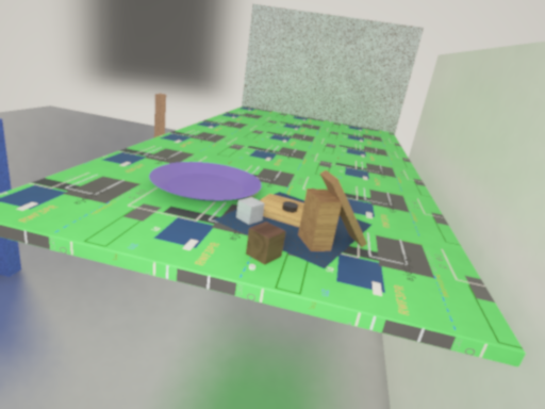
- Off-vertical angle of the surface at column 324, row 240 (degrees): 0
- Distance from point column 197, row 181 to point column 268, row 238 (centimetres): 39.3
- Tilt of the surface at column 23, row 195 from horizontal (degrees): 0
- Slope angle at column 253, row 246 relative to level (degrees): 90
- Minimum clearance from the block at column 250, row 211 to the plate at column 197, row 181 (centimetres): 3.1
